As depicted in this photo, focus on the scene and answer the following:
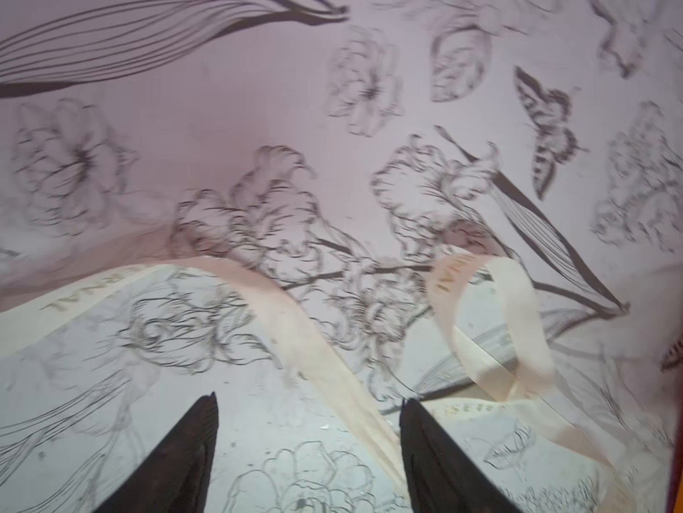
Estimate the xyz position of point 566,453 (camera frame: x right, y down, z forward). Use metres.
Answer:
(0.193, 0.160, 0.281)

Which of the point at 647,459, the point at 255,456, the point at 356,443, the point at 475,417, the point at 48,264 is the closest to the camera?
the point at 48,264

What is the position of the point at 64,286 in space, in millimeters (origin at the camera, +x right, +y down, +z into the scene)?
(-145, 15, 133)

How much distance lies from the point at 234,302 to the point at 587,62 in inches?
13.24

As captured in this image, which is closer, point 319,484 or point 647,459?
point 319,484

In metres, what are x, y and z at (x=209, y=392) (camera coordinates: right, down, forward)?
(-0.079, 0.075, 0.164)

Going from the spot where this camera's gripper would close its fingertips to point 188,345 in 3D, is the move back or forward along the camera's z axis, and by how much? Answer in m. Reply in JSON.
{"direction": "forward", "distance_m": 0.064}

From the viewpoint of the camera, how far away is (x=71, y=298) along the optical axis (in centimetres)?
13.5

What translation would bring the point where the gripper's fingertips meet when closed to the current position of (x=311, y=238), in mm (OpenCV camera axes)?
(-8, -60, 88)

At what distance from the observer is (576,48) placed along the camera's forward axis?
259 millimetres

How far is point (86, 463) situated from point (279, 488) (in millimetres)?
112

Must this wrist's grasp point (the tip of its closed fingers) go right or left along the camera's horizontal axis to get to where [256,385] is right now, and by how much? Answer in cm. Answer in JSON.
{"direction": "left", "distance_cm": 4.1}

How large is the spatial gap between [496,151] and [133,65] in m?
0.25

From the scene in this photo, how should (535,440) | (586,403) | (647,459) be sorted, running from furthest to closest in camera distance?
(647,459) > (586,403) > (535,440)

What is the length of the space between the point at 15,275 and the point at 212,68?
14.5 centimetres

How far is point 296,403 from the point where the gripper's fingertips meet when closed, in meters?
0.10

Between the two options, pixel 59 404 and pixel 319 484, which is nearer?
pixel 59 404

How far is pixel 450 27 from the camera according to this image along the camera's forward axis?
0.21 metres

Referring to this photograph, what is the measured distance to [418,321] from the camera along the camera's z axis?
216 mm

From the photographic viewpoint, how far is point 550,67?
25.0 cm

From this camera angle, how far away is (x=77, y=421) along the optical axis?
0.14m

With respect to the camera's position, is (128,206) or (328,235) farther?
(328,235)

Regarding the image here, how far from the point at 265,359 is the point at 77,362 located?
100 millimetres

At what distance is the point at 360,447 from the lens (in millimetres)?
205

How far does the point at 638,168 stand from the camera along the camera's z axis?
0.970ft

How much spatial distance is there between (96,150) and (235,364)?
0.13 m

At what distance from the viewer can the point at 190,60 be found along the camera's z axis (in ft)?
0.49
